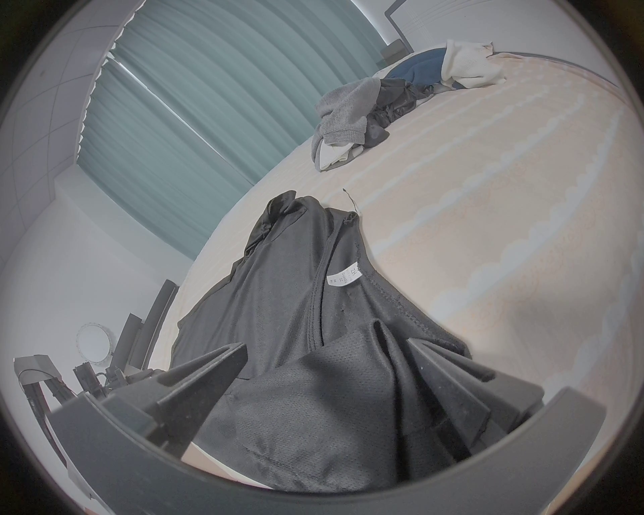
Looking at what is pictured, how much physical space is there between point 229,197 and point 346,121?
1.760 meters

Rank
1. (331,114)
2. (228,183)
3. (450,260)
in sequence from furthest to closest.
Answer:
(228,183) > (331,114) > (450,260)

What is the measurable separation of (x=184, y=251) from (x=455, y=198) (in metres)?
2.937

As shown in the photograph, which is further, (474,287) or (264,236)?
(264,236)

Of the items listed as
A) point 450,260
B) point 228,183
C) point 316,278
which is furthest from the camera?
point 228,183

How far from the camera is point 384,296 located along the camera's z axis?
117mm

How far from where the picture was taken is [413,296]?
0.110 meters

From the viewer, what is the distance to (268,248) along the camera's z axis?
11.61 inches

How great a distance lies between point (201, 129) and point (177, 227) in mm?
1293

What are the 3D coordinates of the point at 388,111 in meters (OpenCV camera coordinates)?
(0.152, -0.331, 0.308)

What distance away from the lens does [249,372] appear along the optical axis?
0.516 feet

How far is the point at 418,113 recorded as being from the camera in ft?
0.891

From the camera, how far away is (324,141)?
0.314 meters

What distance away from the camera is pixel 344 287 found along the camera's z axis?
0.148 metres

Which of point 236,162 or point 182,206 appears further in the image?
point 182,206

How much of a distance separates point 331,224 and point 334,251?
4.5 cm

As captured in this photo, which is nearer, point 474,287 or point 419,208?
point 474,287

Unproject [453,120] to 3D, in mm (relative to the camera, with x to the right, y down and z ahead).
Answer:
(208, -217, 187)

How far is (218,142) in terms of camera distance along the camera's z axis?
124.2 centimetres

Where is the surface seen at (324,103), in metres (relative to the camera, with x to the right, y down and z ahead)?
(0.006, -0.351, 0.314)

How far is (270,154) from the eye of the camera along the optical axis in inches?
54.75

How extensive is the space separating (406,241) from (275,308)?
152 millimetres

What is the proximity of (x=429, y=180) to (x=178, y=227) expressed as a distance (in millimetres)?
2599
